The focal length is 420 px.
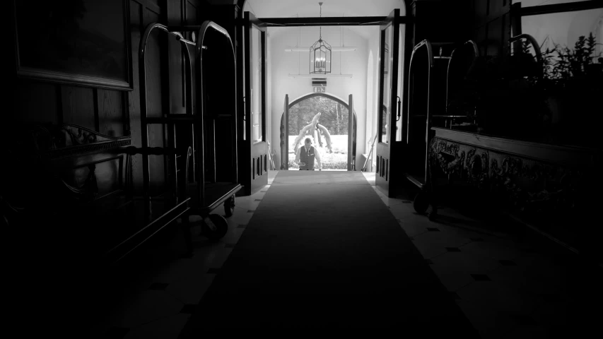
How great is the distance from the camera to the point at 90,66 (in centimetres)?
285

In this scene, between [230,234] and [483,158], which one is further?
[230,234]

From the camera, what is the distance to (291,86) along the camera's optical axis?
42.0 feet

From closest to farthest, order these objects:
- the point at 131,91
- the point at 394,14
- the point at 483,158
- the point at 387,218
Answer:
the point at 483,158 → the point at 131,91 → the point at 387,218 → the point at 394,14

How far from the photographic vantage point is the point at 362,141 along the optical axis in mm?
12805

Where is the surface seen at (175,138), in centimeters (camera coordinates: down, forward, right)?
(-30, 418, -124)

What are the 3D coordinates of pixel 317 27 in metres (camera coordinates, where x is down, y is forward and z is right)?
(-4.05, 12.07, 0.44)

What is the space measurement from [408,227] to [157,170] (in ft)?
8.19

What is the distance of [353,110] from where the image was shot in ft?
41.9

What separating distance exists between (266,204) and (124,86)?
2314 mm

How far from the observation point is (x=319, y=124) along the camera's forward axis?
16.8 metres

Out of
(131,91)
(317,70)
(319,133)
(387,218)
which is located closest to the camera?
(131,91)

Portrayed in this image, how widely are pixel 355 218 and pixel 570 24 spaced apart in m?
2.56

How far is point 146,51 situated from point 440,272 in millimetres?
3074

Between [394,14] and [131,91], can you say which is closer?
[131,91]

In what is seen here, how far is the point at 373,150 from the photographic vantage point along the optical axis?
11305 millimetres

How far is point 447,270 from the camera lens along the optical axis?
9.49 ft

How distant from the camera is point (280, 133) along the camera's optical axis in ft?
42.4

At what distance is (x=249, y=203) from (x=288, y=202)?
18.9 inches

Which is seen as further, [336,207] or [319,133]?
[319,133]

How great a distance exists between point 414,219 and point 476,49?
5.96ft

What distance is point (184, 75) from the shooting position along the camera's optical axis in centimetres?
475

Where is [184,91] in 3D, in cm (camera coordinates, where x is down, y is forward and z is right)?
(-87, 472, -131)
